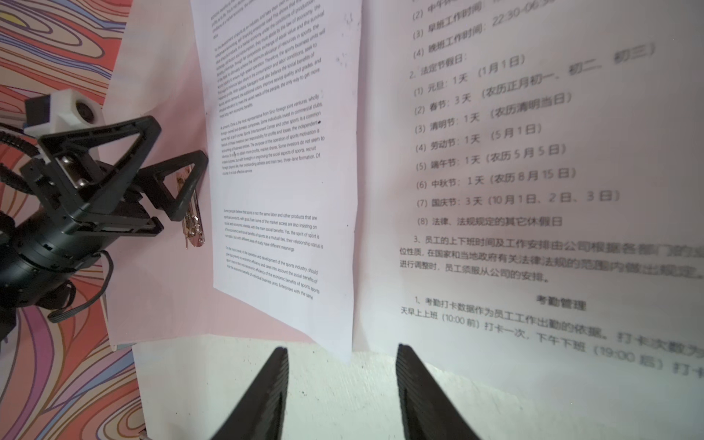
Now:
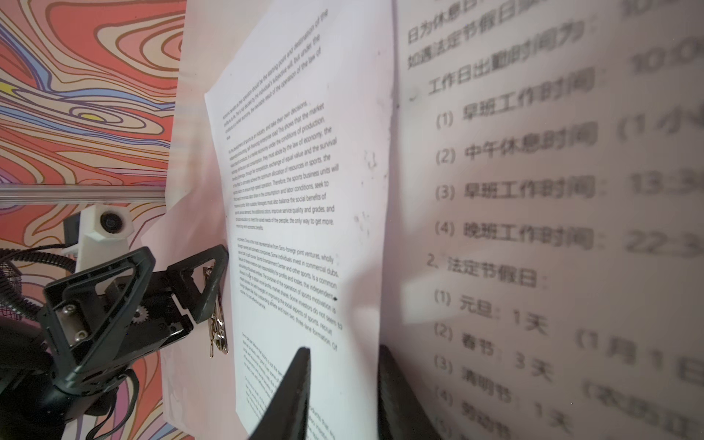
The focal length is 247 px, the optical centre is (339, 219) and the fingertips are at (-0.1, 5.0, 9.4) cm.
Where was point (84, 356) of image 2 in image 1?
[91, 196]
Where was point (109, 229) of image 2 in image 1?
[84, 116]
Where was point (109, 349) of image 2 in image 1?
[113, 197]
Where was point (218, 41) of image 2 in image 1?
out of view
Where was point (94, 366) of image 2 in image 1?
[97, 210]
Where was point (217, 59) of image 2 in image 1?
out of view
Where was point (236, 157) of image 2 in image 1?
[224, 52]
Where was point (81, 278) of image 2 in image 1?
[82, 135]
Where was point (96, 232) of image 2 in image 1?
[72, 114]
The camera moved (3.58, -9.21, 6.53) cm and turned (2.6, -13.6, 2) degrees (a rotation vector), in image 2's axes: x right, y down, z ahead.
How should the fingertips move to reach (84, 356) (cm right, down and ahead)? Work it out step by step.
Same point in image 1: (91, 196)
Lens distortion: small
Corrected for the turn = (91, 196) rotated by (-2.6, 13.6, -2) degrees = (188, 217)
Shift in y = 217 − 356 = -139 px
Pixels from centre = 217 − 219 = -2 px
Depth = (focal length × move down − pixels from centre × move ahead) ÷ shift = (247 × (-9.21) − (-2) × 6.53) ÷ (-139) = (-2274.87 − (-13.06)) ÷ (-139) = -2261.81 ÷ (-139) = 16.3 cm
Right of the camera ≈ -16.8 cm
Down from the camera ≈ 8.5 cm
Offset = (right, down, depth) − fingertips = (-16.8, 8.5, 16.3) − (-0.1, 5.0, 9.4) = (-16.7, 3.5, 6.9) cm
Is that point where the fingertips would close? no
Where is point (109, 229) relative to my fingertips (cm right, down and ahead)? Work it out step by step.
Same point in image 1: (84, 116)
Lens distortion: small, but non-square pixels can throw off triangulation
Depth by eye ≈ 23.9 cm
Right of the camera ≈ -22.2 cm
Down from the camera ≈ 0.8 cm
Offset = (right, down, depth) − fingertips = (-22.2, 0.8, 23.9) − (-0.1, 5.0, 9.4) = (-22.1, -4.2, 14.5) cm
Is that point where the fingertips would close? no
